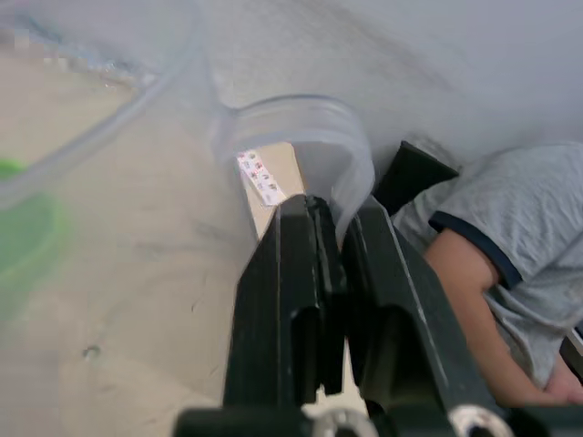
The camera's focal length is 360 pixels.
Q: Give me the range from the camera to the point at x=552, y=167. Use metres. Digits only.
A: 0.603
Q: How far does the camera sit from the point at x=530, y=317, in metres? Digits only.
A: 0.649
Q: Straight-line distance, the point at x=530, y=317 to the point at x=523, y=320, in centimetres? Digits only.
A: 1.3
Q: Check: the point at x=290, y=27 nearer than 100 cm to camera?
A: yes
